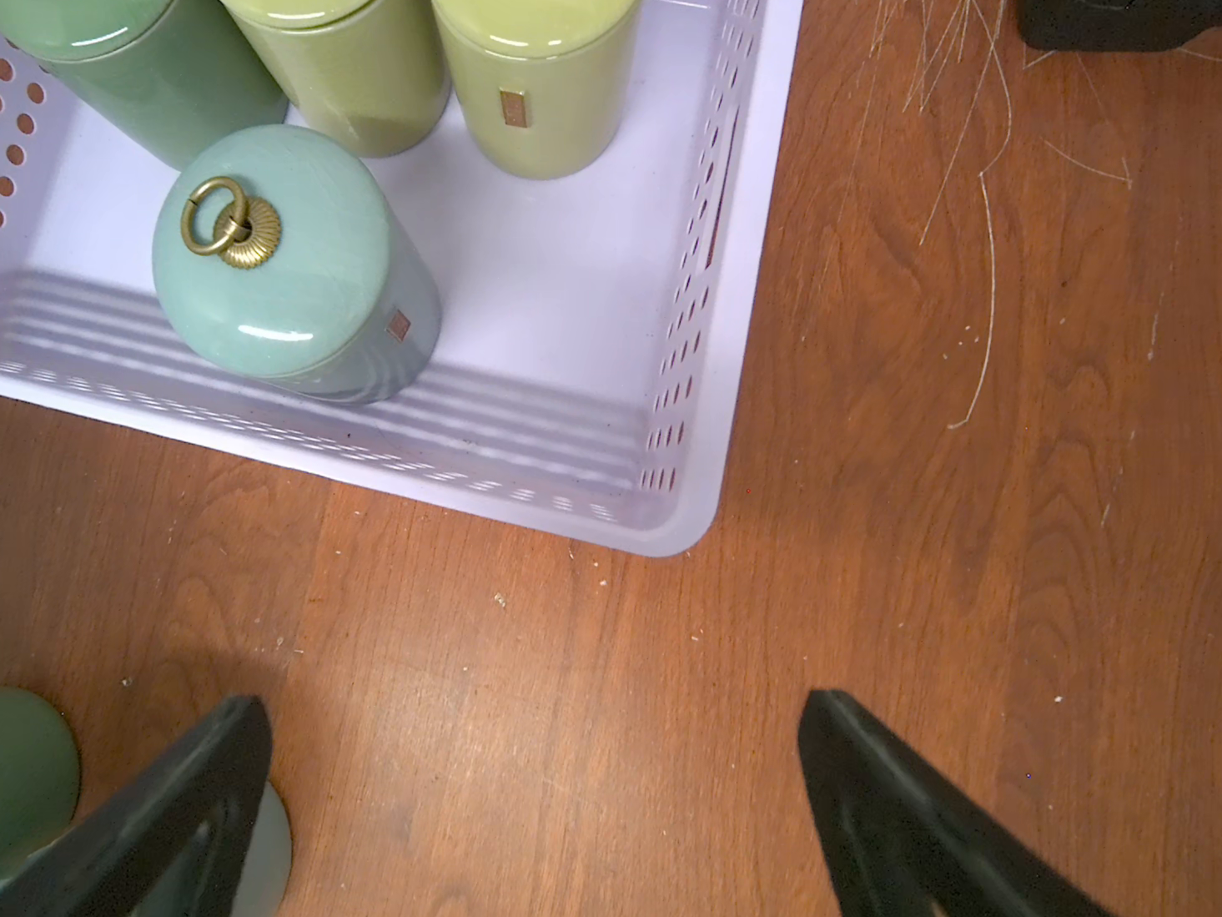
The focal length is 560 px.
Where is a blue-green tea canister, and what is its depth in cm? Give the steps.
Pixel: (294, 284)
Edges: (184, 340), (394, 215)
Apparent span = √((394 − 184)² + (340 − 215)²) = 244 px
Real span ≈ 7.4 cm
Depth = focal length × real span / apparent span = 560 × 7.4 / 244 = 17.0 cm
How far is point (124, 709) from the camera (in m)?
0.251
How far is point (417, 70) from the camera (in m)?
0.234
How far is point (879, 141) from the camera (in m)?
0.265
